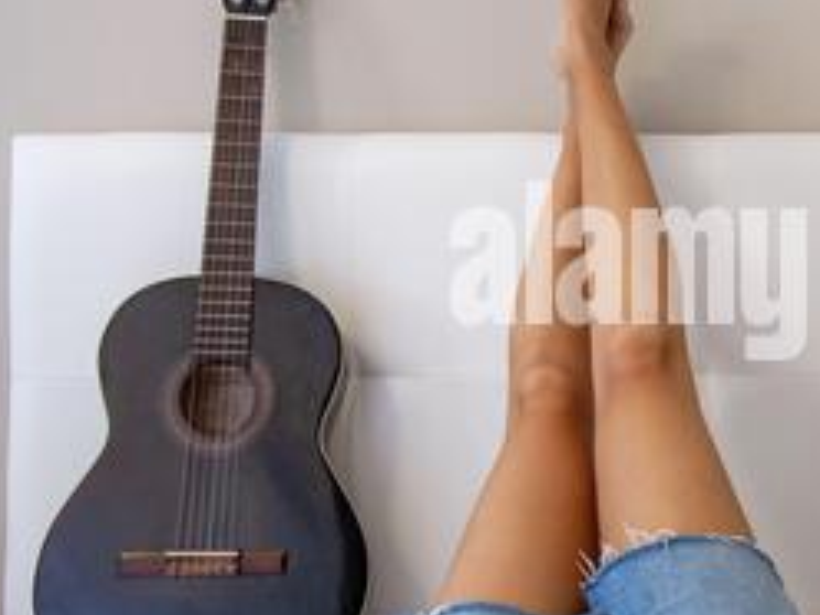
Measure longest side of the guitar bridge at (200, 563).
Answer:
20 centimeters
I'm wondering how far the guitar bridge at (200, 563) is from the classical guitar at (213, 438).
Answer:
15 centimeters
